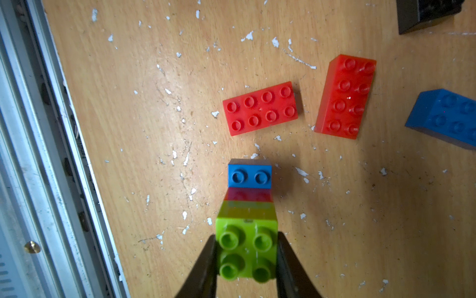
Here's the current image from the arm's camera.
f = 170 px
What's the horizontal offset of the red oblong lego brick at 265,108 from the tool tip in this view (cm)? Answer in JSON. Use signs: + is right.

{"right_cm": 2.0}

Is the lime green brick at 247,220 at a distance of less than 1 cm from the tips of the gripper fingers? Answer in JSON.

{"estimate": false}

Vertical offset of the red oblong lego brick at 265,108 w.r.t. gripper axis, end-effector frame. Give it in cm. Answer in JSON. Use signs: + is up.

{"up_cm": 5.1}

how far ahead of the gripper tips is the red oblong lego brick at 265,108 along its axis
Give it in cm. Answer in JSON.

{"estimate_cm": 8.5}

